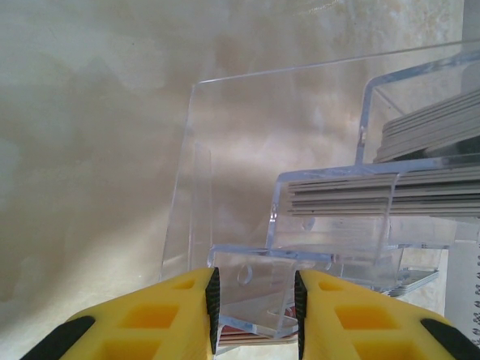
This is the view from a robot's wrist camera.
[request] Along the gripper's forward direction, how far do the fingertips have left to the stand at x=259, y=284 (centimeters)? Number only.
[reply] 0.5
